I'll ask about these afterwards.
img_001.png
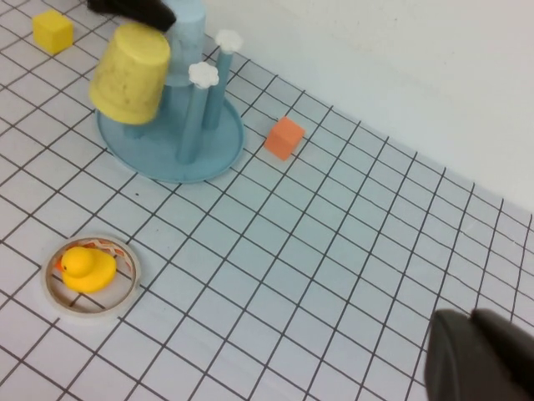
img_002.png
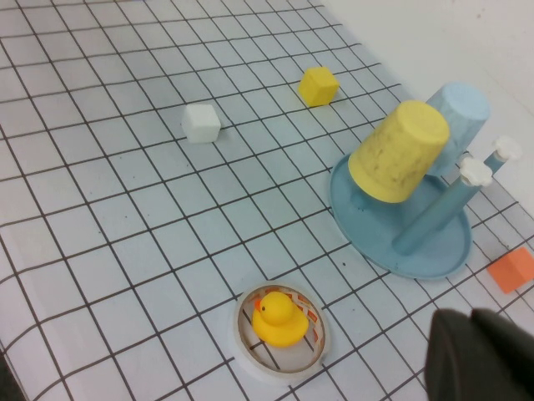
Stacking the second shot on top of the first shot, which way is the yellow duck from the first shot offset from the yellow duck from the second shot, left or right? Left.
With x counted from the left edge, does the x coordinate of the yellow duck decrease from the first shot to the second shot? No.
